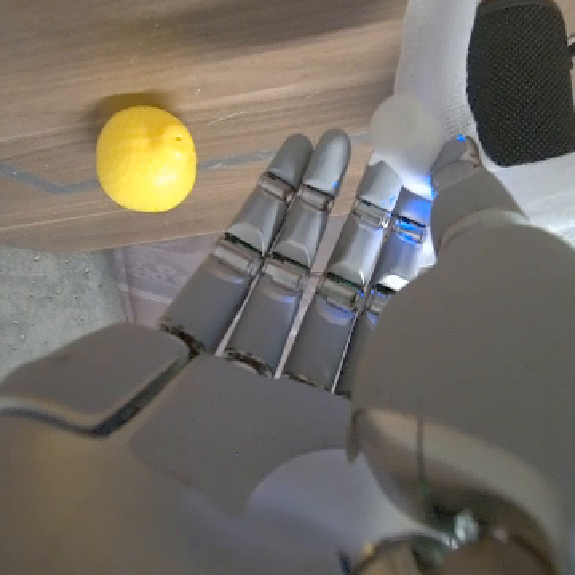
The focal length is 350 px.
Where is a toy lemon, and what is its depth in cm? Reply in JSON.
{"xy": [146, 157], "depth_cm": 20.7}
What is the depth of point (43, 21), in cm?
15.5
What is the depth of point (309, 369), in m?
0.097
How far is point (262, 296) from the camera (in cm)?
10.3
